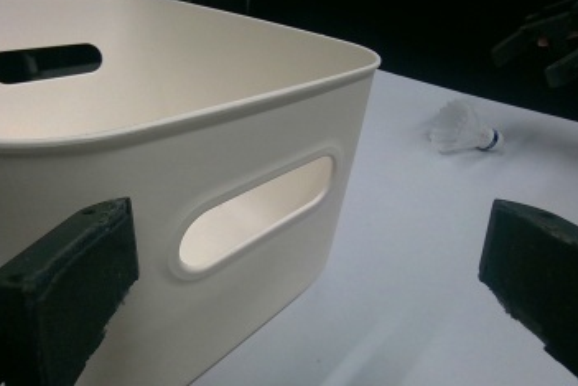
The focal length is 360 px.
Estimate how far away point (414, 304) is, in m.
0.238
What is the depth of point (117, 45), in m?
0.318
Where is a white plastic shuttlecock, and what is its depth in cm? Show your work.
Pixel: (460, 132)
Edges: (464, 100), (467, 148)
Size in pixels = √((467 − 464)² + (148 − 100)²) = 48 px
Actual size ≈ 5.8 cm
Distance from the camera = focal length × actual size / size in pixels = 360 × 5.8 / 48 = 43.5 cm
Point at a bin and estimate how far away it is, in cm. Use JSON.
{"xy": [170, 103], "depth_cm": 32.8}
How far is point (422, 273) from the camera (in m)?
0.262
